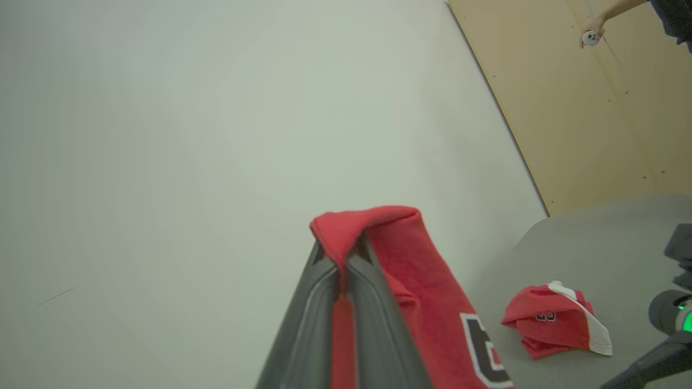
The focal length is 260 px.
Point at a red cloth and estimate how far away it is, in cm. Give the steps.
Pixel: (549, 312)
Edge pixels: (501, 322), (594, 317)
Size in the image = √((594 - 501)² + (322 - 317)²) = 93 px
Physical size ≈ 16.7 cm
Distance from the camera = focal length × physical size / size in the image = 260 × 16.7 / 93 = 46.7 cm
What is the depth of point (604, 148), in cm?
149.8
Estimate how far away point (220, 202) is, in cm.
75.5
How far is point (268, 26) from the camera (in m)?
0.967
